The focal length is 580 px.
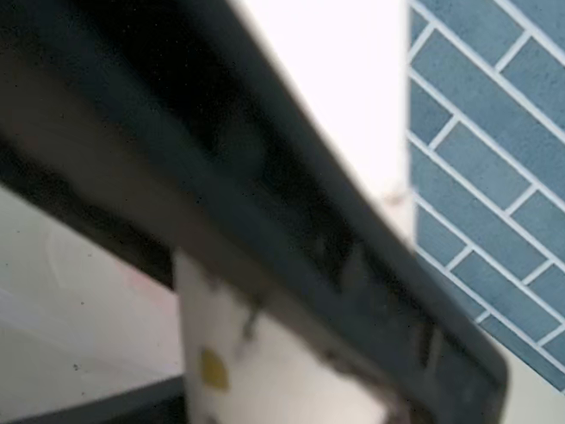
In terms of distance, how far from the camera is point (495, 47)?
1.596 feet

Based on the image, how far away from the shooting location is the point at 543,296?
0.558m

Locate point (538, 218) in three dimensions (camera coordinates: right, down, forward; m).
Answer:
(0.235, 0.008, 0.530)

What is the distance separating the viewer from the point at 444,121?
524 mm

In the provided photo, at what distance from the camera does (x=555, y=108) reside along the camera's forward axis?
19.22 inches

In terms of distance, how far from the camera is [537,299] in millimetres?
561

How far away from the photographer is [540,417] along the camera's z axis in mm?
523

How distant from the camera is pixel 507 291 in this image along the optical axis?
1.864 feet

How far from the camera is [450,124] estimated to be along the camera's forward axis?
1.714 ft

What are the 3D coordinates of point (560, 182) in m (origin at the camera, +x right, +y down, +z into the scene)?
(0.244, -0.022, 0.510)

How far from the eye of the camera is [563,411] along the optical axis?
55.2 cm
